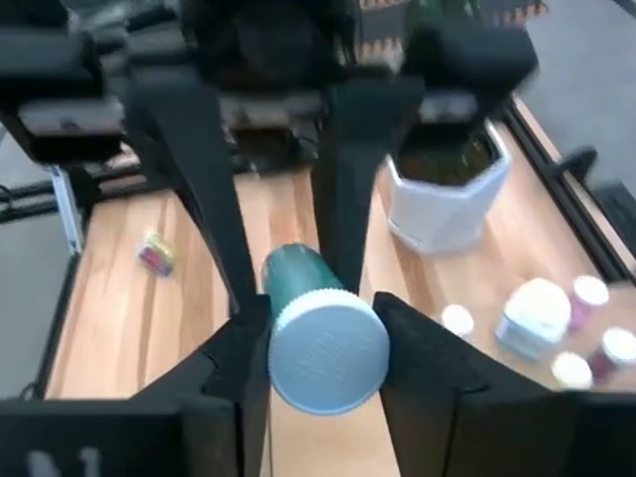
The Euclidean distance from the gripper fingertips to the wide white cap at (x=329, y=345) is 2.3 cm.
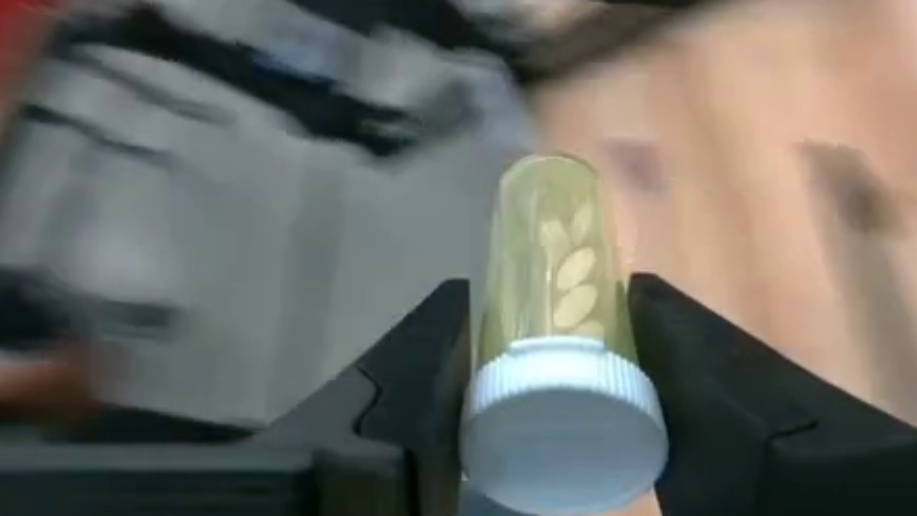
The Euclidean distance from the gripper fingertips to the wide white cap at (x=565, y=446) is 2.9 cm.
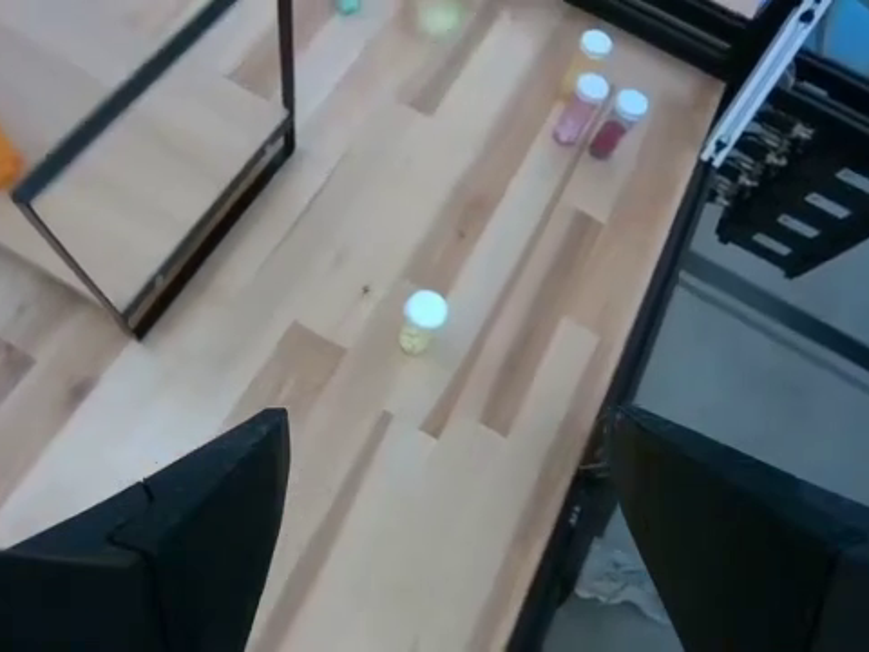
The Euclidean distance from the gripper fingertips to the small pink bottle at (x=592, y=89) is 44.8 cm.
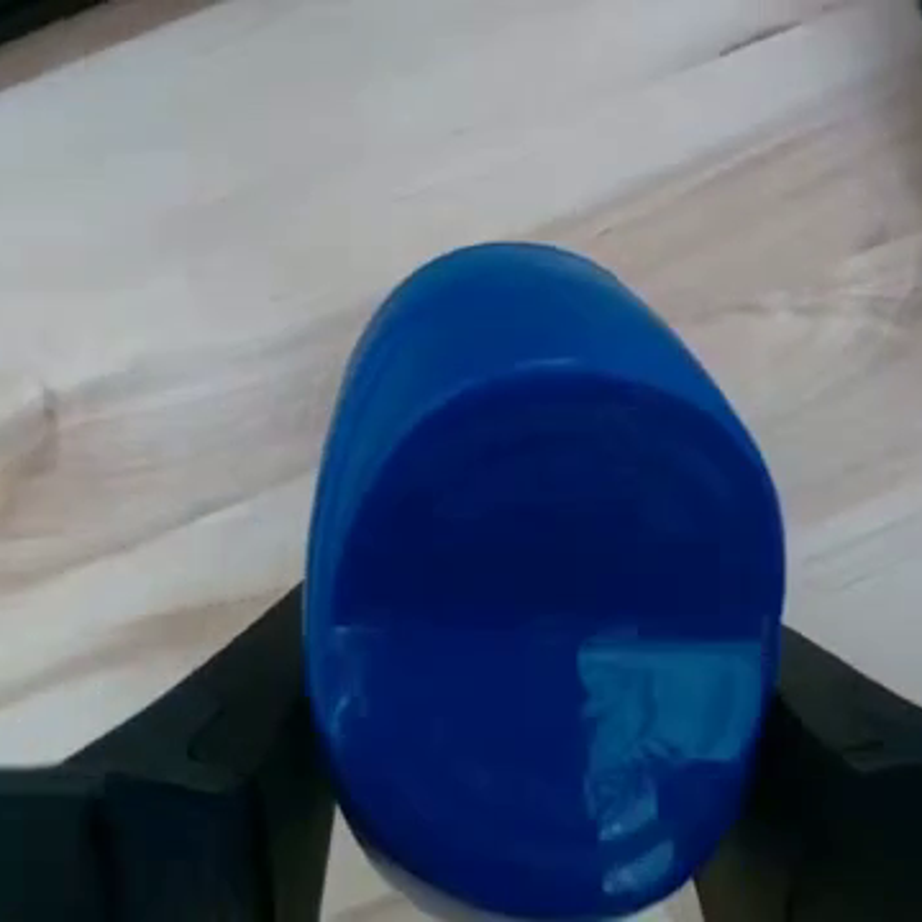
The Euclidean distance from the gripper fingertips to the blue bottle is 4.1 cm.
